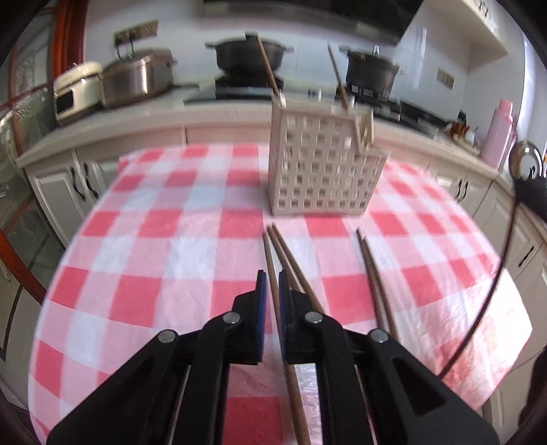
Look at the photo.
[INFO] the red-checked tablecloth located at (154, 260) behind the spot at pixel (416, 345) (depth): 58mm.
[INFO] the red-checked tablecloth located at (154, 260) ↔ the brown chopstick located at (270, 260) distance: 135mm.
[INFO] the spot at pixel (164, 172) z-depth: 359mm.
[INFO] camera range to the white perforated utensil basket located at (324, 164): 234mm.
